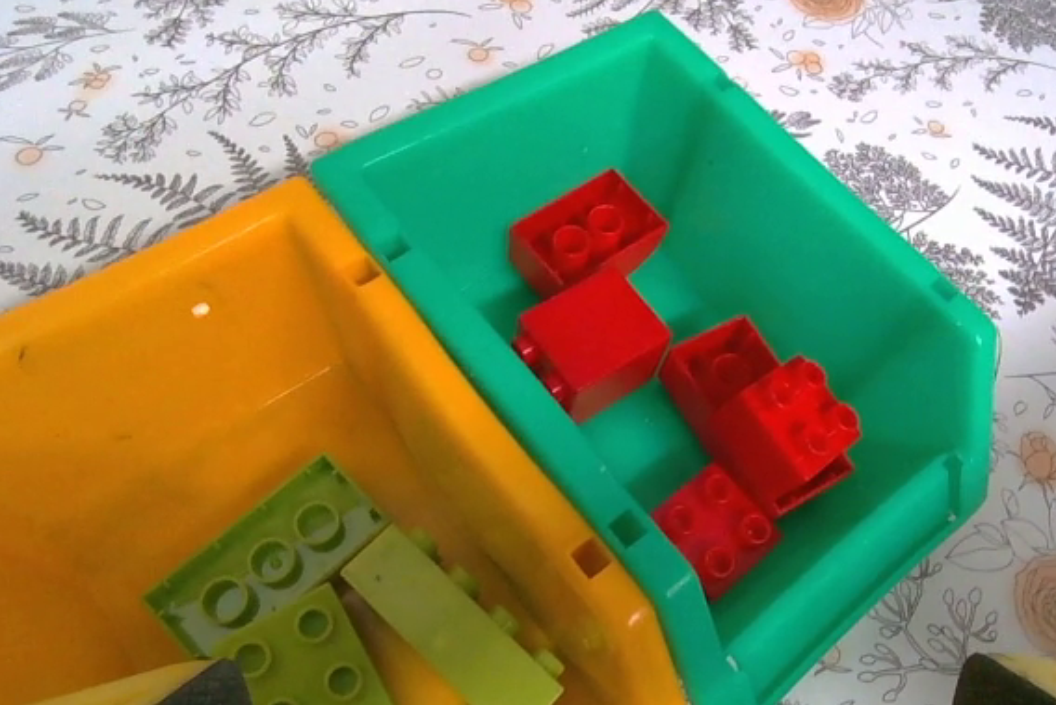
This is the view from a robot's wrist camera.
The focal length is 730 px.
Prompt: If a robot correctly reported which side of the lime green lego @ (316, 519) the lime green brick @ (508, 685) is on, what did it report, right or left?
Response: Right.

Prompt: If someone at the camera is told to take the rightmost of the two, which do they pick, the lime green brick @ (508, 685) or the lime green lego @ (316, 519)?
Response: The lime green brick.

Prompt: Which item needs a wide doorway for the arm to carry it through, the green rectangular plastic bin @ (772, 240) or the lime green brick @ (508, 685)?
Response: The green rectangular plastic bin.

Prompt: Would the gripper need to open less wide for the lime green brick @ (508, 685) than for the green rectangular plastic bin @ (772, 240)?
Response: Yes.

